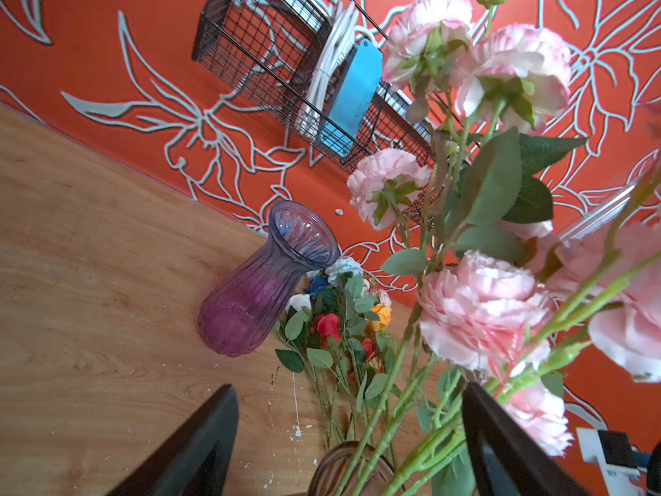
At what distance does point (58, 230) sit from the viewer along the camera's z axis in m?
0.40

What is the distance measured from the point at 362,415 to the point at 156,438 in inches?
12.54

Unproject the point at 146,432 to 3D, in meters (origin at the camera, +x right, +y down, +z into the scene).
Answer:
(-0.198, 0.187, 0.323)

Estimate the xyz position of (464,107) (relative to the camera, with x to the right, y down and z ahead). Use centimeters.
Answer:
(10.0, -9.7, 19.7)

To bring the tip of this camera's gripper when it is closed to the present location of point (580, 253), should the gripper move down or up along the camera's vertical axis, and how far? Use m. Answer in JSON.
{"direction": "up", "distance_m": 0.045}

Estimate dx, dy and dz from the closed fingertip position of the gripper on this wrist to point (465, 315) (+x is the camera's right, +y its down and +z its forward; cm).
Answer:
(6.3, -1.6, 4.1)

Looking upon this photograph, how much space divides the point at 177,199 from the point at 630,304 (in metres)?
0.62

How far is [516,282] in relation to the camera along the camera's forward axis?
137mm

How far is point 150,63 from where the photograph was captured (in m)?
0.46

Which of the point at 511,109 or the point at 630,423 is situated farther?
the point at 630,423

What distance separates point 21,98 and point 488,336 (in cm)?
71.9

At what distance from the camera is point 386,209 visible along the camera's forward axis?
259 millimetres

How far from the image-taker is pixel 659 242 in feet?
0.35

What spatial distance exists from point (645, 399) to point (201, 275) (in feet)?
2.95

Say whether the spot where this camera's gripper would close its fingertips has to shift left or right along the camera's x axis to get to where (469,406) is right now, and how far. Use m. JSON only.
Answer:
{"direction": "right", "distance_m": 0.035}

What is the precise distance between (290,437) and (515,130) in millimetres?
440

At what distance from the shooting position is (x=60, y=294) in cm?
35.4

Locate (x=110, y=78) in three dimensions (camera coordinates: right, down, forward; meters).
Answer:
(-0.353, -0.257, 0.466)

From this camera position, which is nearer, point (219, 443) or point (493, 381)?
point (219, 443)

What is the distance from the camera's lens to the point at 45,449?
0.28 meters

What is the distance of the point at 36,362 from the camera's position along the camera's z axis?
1.007 ft

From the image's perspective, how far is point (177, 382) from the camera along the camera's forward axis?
0.37 meters

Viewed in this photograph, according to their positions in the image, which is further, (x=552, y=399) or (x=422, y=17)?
(x=422, y=17)

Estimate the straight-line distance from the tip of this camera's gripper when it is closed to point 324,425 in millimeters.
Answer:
414

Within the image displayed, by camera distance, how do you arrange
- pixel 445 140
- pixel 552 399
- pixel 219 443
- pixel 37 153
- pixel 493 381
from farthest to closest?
pixel 37 153 > pixel 445 140 > pixel 552 399 > pixel 493 381 > pixel 219 443

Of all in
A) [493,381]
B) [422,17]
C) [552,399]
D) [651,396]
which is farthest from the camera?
[651,396]

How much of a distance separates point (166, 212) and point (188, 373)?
0.912ft
